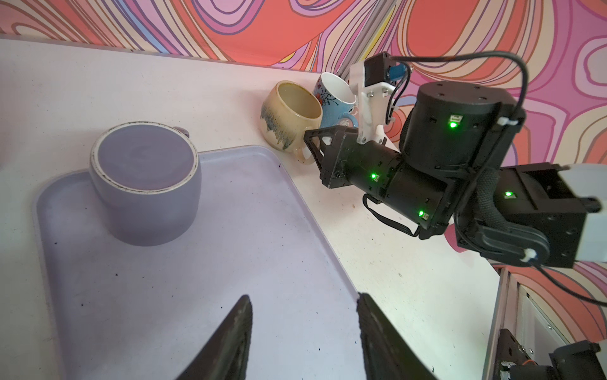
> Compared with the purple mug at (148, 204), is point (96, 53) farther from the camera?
Yes.
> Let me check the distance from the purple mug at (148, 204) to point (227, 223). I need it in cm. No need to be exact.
11 centimeters.
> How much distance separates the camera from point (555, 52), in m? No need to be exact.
0.43 meters.
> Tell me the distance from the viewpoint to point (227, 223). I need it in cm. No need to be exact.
27 centimeters.
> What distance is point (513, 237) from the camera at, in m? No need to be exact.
0.17 meters.
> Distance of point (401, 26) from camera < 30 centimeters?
No.
